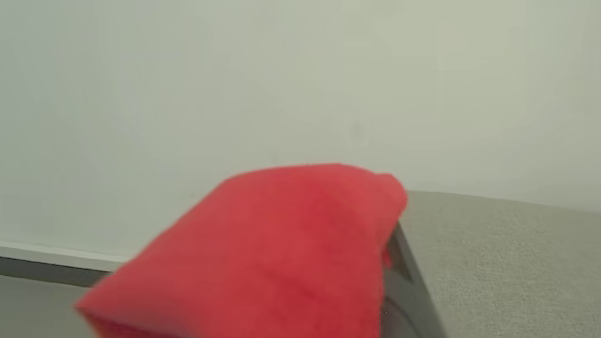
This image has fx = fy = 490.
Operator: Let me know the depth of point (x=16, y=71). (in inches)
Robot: The z-distance from the camera to point (x=16, y=71) is 28.3 inches.
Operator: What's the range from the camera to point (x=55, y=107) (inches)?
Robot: The range from the camera to point (x=55, y=107) is 28.8 inches.
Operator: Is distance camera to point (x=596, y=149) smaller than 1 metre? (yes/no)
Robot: Yes.
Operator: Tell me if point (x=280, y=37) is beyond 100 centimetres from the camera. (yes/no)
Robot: No.
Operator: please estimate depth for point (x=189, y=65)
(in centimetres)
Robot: Point (x=189, y=65) sits 67.2 centimetres from the camera.
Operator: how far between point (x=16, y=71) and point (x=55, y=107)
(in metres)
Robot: The 3D distance between point (x=16, y=71) and point (x=55, y=107) comes to 0.066 metres.
